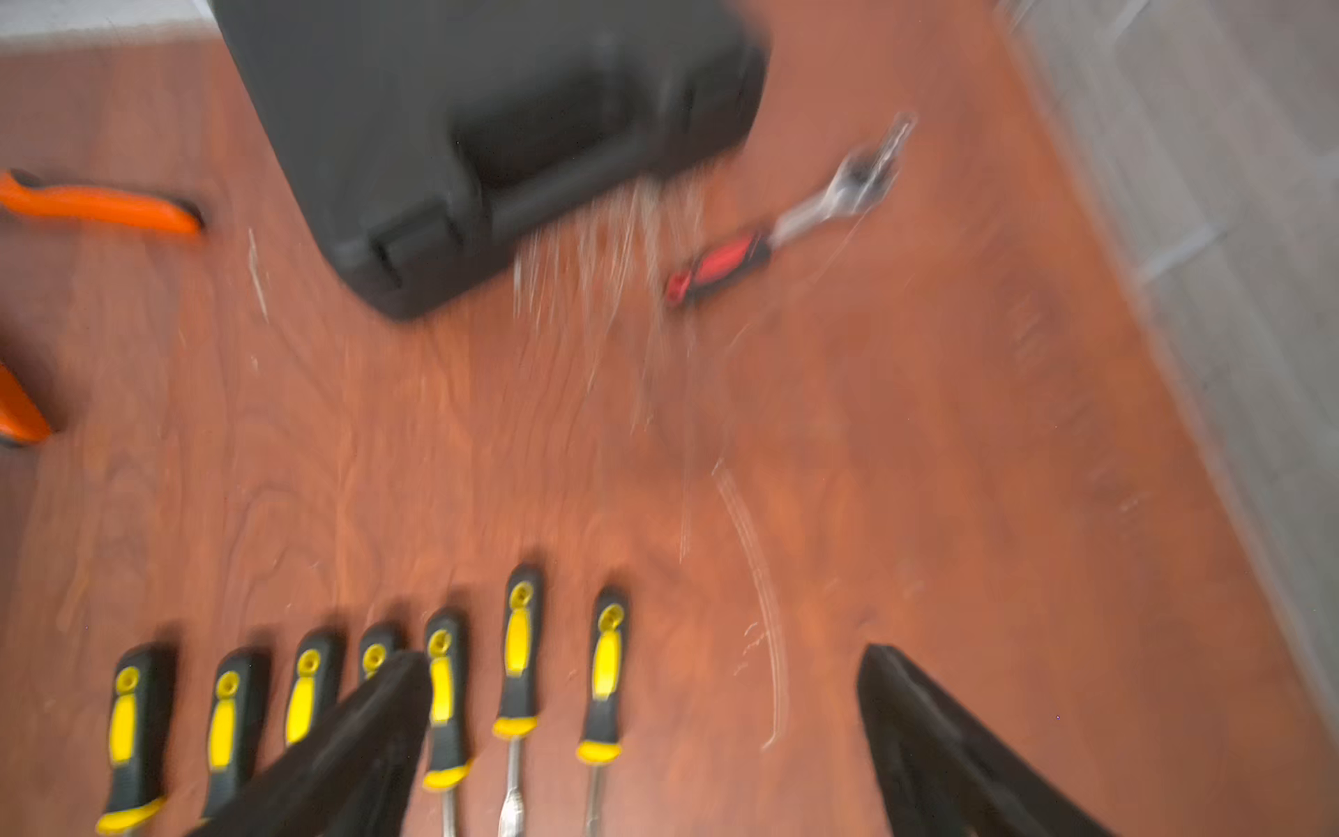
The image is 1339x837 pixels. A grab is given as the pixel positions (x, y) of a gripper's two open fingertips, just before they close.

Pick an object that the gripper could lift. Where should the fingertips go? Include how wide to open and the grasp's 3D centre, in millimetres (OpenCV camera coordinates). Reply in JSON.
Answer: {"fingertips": [[283, 620], [356, 730]], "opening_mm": 57, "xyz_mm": [-146, 106, 205]}

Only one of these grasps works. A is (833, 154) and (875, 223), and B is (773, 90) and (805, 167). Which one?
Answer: A

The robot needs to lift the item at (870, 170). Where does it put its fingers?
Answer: [[833, 155], [852, 229]]

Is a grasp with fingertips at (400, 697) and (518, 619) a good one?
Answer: No

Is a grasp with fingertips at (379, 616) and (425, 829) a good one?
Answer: No

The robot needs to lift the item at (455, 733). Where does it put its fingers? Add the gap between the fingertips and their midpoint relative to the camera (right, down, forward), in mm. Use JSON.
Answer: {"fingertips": [[454, 591], [456, 808]], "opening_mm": 79, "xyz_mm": [-86, 113, 204]}

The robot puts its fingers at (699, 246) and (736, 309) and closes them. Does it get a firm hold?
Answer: Yes

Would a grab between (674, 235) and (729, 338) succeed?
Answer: Yes

